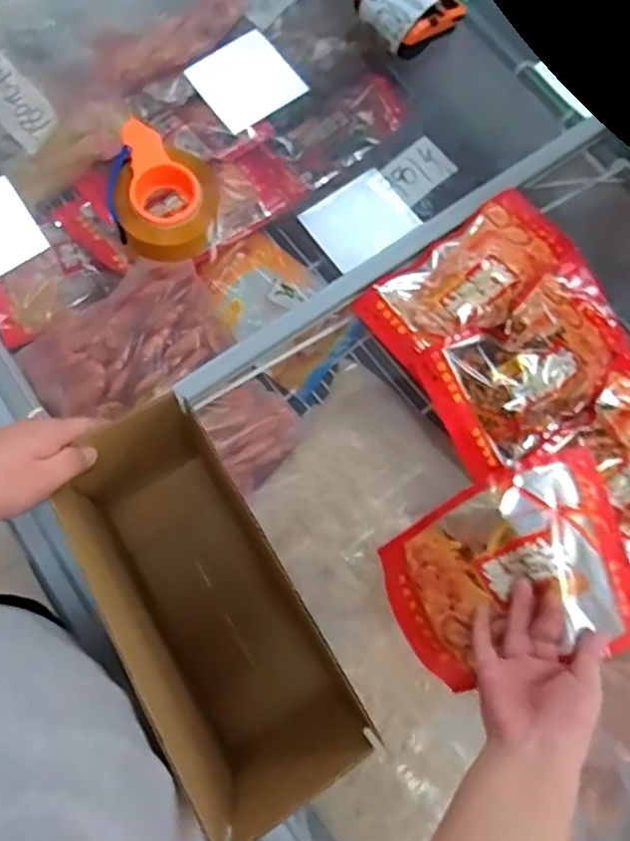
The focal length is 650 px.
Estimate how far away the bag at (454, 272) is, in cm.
78.1
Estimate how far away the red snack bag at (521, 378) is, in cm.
73.8
